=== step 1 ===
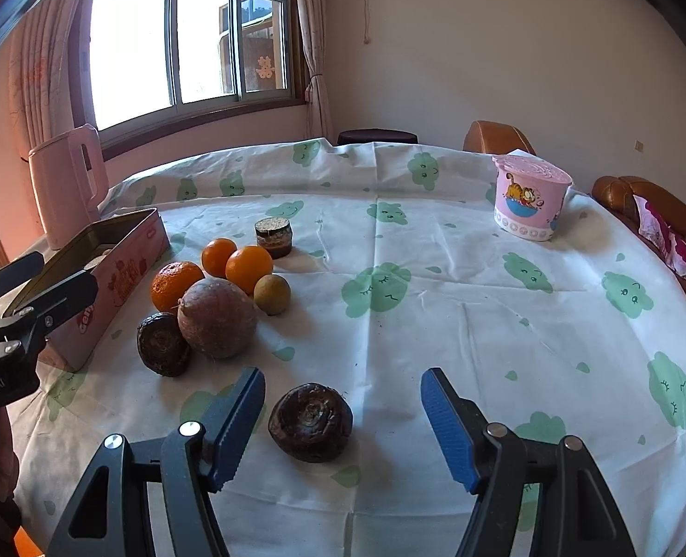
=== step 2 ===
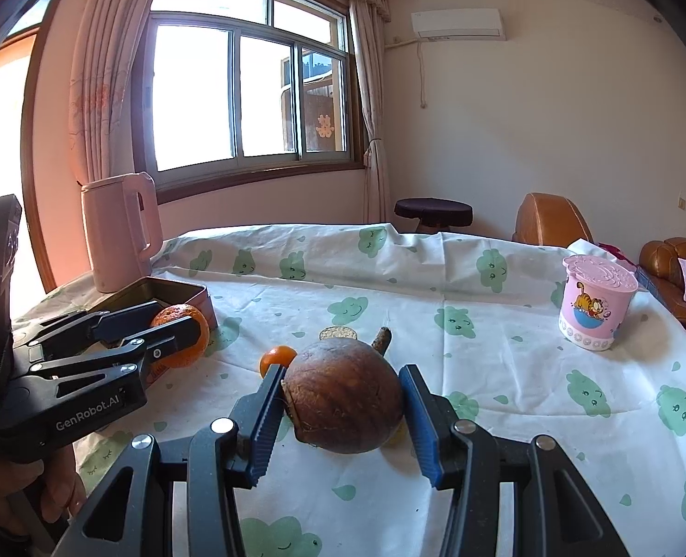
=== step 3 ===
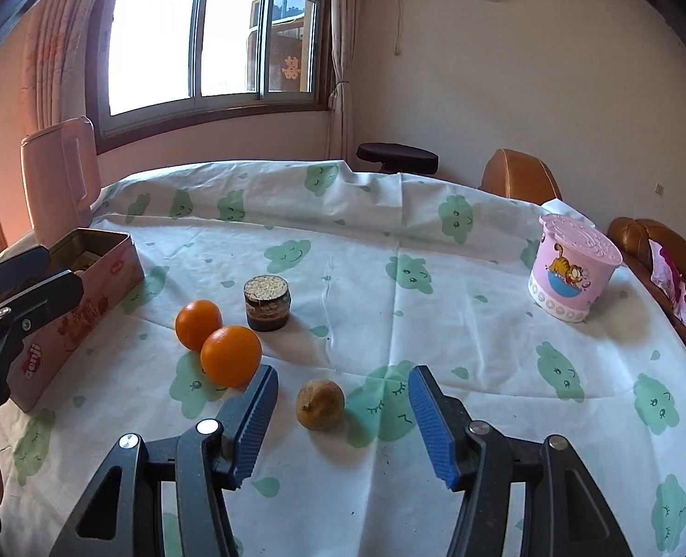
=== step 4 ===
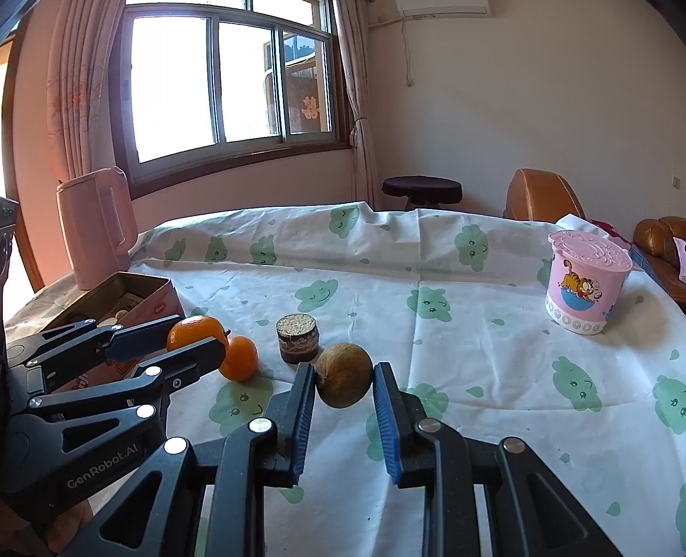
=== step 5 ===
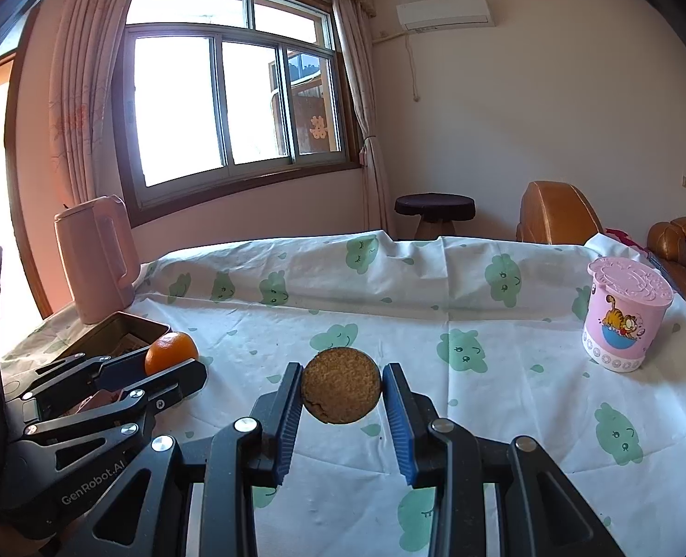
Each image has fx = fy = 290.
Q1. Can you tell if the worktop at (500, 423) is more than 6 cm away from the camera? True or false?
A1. true

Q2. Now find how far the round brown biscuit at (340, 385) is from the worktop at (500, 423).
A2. about 13.7 cm

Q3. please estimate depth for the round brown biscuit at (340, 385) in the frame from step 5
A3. about 10.6 cm

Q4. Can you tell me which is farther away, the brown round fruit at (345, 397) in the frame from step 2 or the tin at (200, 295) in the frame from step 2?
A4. the tin

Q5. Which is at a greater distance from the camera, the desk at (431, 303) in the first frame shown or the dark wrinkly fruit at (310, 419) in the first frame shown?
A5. the desk

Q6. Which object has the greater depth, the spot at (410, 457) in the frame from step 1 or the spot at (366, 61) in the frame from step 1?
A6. the spot at (366, 61) in the frame from step 1

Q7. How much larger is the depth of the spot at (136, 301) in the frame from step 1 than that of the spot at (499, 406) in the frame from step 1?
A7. about 8.2 cm

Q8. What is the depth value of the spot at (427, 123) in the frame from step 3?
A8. about 201.4 cm

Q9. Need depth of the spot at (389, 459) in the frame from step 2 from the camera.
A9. about 15.2 cm

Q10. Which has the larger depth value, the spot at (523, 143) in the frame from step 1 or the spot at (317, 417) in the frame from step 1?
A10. the spot at (523, 143) in the frame from step 1

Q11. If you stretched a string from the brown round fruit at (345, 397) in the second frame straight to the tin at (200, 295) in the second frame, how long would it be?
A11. about 24.6 cm

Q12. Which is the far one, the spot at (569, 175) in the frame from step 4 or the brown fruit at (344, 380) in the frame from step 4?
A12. the spot at (569, 175) in the frame from step 4

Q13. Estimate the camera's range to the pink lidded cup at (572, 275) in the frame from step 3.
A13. about 20.2 cm

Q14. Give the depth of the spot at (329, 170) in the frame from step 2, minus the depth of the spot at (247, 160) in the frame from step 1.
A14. 156.7 cm

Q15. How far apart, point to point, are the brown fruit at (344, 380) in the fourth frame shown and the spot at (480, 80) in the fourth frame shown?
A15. about 250.6 cm

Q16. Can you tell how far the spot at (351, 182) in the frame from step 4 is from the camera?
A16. about 232.8 cm

